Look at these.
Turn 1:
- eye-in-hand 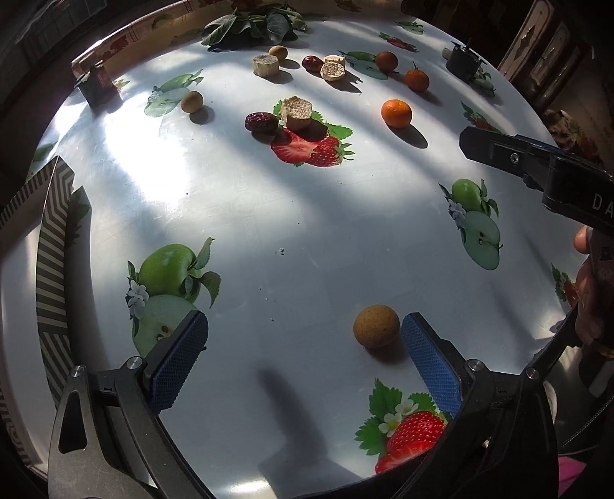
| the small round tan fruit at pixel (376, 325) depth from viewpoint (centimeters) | 13 |
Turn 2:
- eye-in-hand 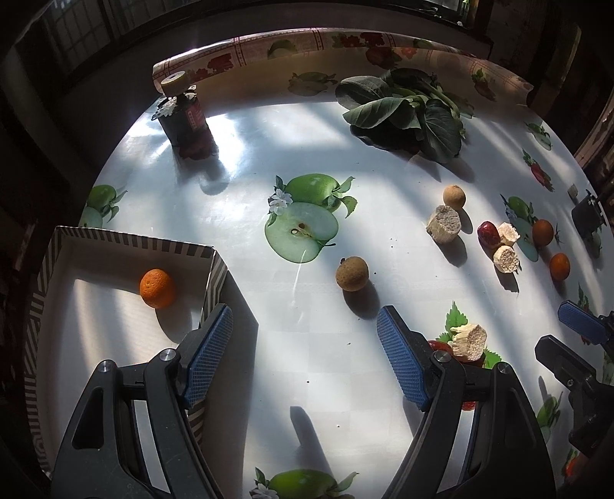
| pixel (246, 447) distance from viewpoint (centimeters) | 12 |
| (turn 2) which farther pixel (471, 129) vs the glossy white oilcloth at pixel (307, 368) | pixel (471, 129) |
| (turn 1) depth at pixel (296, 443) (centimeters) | 12 |
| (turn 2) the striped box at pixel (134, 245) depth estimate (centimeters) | 16 |
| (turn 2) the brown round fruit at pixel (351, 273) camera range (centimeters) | 16 |
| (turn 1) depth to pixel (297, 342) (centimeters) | 14 |
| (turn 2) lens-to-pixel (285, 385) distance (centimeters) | 15 |
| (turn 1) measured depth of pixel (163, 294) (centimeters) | 14 |
